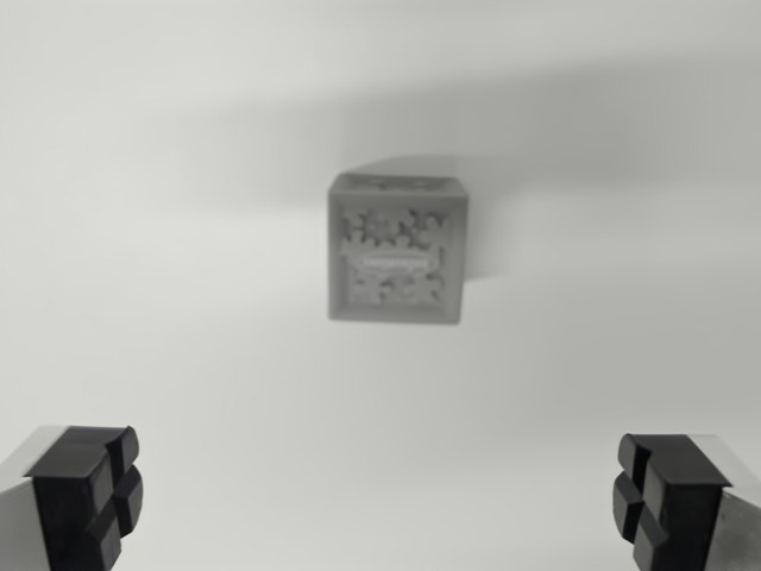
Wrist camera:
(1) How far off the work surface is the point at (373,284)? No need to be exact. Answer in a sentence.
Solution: The point at (373,284) is 2 inches above the work surface.
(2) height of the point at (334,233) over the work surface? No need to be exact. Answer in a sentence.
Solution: Relative to the work surface, the height of the point at (334,233) is 2 inches.
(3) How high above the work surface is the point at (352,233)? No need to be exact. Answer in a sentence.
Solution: The point at (352,233) is 2 inches above the work surface.
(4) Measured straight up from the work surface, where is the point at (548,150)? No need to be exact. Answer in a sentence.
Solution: The point at (548,150) is 0 inches above the work surface.
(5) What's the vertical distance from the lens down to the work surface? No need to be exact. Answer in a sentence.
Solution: The camera is 11 inches above the work surface.
